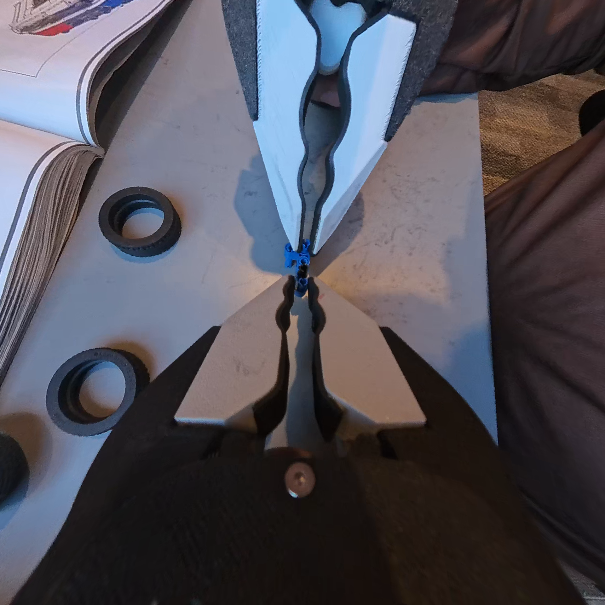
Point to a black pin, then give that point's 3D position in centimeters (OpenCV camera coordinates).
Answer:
(302, 270), at (0.0, -1.9, 14.6)

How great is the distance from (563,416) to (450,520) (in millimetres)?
153

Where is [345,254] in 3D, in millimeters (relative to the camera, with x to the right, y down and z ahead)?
(31, -34, 182)

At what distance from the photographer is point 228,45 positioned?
0.703 feet

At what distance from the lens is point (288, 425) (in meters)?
0.150

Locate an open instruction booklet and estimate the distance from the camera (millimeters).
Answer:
(39, 98), 153 millimeters

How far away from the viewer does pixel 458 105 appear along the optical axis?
23.2cm

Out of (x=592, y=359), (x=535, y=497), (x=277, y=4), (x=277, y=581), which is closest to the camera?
(x=277, y=581)

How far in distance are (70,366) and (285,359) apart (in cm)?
12.4

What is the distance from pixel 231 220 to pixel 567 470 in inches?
9.88

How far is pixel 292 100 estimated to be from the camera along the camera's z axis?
112 millimetres

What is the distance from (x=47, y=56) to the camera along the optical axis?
0.515 ft

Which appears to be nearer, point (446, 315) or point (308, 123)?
point (446, 315)

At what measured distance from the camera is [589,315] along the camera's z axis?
0.439 ft

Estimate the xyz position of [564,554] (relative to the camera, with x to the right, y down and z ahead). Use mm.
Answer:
(173, 166, 168)

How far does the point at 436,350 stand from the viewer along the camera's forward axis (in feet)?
0.567

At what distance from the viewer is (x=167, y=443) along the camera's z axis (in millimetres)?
59

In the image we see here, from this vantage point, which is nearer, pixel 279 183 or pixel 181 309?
pixel 279 183

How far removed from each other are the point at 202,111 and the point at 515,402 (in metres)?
0.301

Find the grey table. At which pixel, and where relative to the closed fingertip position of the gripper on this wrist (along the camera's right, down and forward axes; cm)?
[409,229], offset (8.2, -4.1, 4.1)
